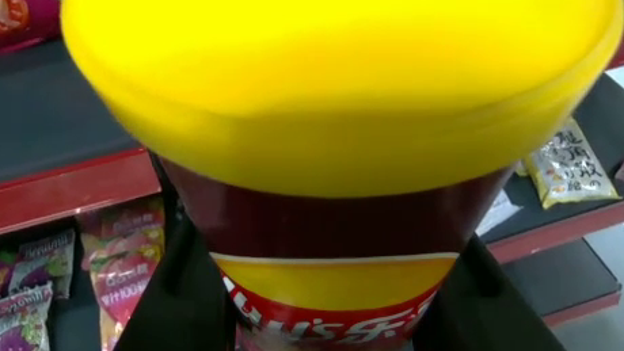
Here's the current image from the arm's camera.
(1) Estimate the camera's range to the point at (144, 183).
Options: 13.5 inches | 21.4 inches
Solution: 13.5 inches
(2) what is distance between the point at (585, 294) and the point at (60, 136)
Options: 32.7 inches | 46.7 inches
Solution: 46.7 inches
(3) What is the distance between the camera and the point at (102, 166)?
Options: 8.0 inches | 12.8 inches
Solution: 12.8 inches
(4) The point at (60, 136) is it farther from camera than the point at (566, 171)?
Options: Yes | No
Solution: No
(5) how far away is the point at (585, 294) from the camera in this shot
Options: 99.9 inches | 65.8 inches | 43.3 inches | 28.5 inches
Solution: 43.3 inches
(6) From where this photo was taken, how far away is the point at (54, 61)?
Options: 16.3 inches | 38.8 inches | 25.1 inches
Solution: 16.3 inches
(7) How far does the camera sit from the point at (506, 205)?
Options: 30.4 inches | 43.5 inches | 62.3 inches
Solution: 30.4 inches
